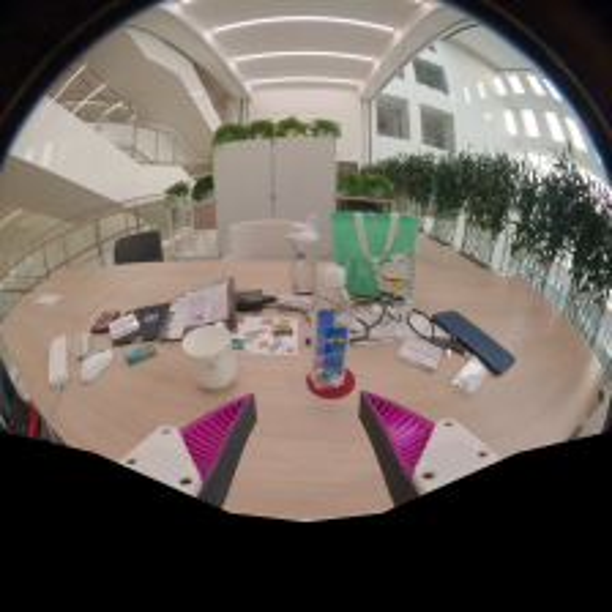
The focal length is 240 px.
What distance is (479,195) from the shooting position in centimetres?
215.2

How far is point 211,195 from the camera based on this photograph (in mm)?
2852

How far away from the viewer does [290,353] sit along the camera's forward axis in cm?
49.4

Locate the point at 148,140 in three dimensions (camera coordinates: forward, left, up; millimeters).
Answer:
(3285, 3468, 3585)

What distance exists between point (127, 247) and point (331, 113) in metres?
6.729

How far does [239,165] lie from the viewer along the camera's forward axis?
251.5cm

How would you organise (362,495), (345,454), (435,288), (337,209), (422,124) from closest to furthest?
(362,495), (345,454), (435,288), (337,209), (422,124)

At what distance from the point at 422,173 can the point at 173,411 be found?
4.489 m

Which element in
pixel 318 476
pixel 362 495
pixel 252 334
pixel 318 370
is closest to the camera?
pixel 362 495

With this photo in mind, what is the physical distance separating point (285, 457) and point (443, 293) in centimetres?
78.1

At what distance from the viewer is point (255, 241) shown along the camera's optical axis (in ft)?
3.576

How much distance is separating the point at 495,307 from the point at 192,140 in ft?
22.332

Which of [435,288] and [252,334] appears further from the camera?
[435,288]

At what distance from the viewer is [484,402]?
0.338 meters

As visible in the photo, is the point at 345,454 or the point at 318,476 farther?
the point at 345,454

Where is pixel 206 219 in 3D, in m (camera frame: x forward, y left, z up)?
(2.890, 1.373, 1.149)

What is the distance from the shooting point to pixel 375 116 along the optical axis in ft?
15.840

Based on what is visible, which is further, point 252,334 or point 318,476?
point 252,334

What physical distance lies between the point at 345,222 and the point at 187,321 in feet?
1.698

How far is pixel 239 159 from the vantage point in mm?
2476

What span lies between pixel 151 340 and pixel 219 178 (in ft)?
9.147

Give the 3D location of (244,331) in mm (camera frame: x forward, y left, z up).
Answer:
(561, 152, -66)

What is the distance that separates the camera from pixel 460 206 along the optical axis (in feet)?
8.758
